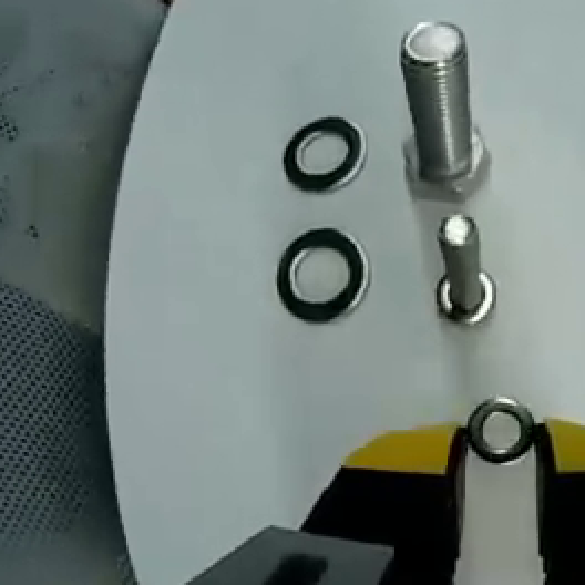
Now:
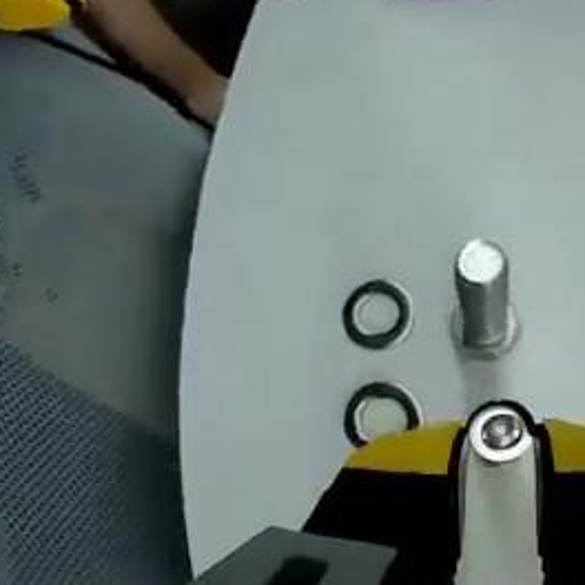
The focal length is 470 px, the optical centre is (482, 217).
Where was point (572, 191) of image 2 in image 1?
[555, 33]
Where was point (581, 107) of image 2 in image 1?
out of view
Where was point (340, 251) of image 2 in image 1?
[290, 96]
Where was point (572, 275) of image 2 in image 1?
[555, 116]
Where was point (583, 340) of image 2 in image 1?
[568, 185]
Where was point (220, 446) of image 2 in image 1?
[147, 322]
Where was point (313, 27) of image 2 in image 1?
out of view
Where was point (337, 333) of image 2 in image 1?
[281, 181]
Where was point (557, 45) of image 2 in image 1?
out of view
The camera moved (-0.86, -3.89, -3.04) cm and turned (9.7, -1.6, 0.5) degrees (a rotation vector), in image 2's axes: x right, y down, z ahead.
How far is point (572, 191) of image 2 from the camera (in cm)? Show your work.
Same point in image 1: (555, 33)
Lens distortion: too large to triangulate
Depth ~ 26.1 cm
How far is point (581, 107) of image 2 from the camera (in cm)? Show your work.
Same point in image 1: out of view, so can't triangulate
Depth ~ 30.2 cm
